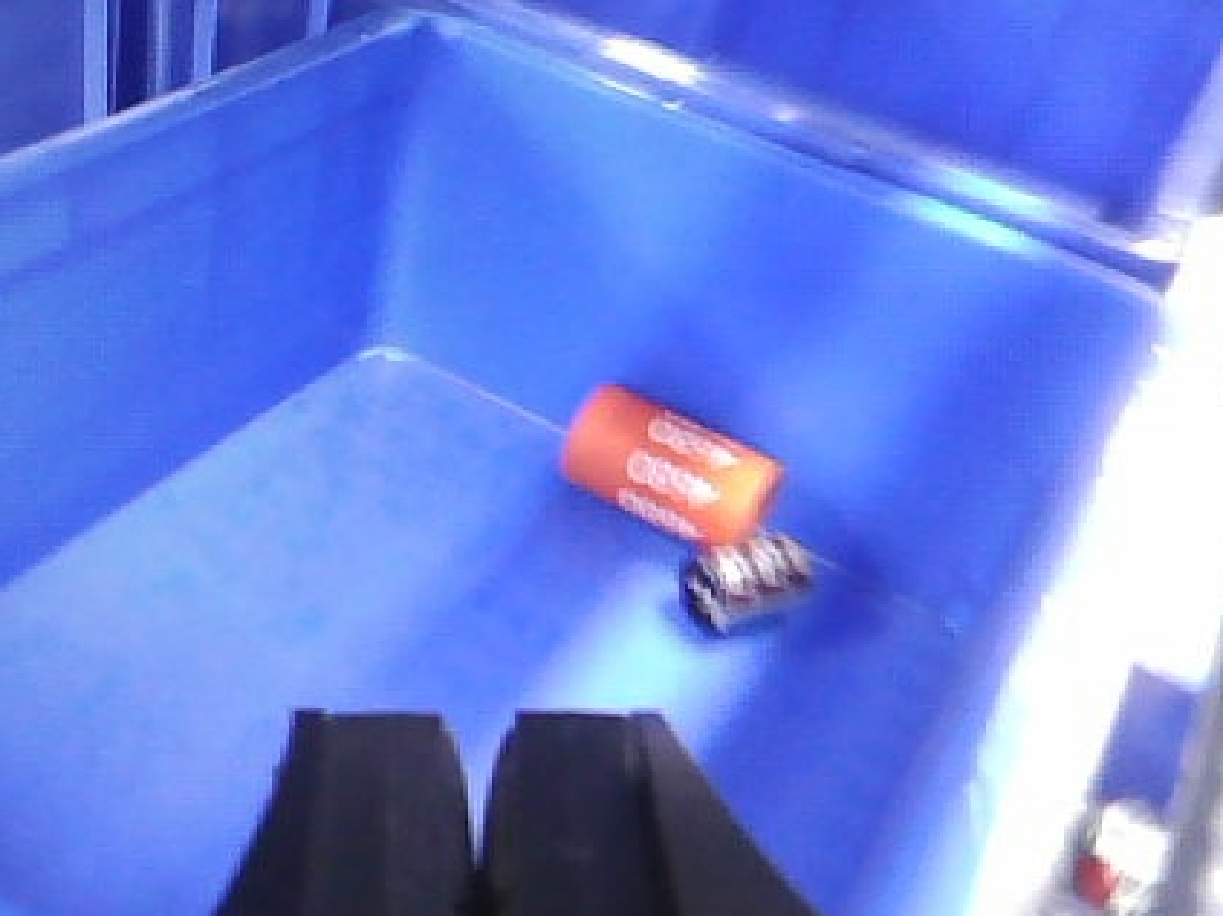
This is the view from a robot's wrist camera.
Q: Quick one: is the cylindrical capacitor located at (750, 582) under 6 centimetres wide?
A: Yes.
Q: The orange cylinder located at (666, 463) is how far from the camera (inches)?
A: 22.7
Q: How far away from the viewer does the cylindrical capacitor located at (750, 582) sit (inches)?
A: 21.6
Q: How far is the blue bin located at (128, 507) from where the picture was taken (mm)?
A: 545
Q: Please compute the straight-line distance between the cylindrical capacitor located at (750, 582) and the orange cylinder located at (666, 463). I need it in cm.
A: 5.8
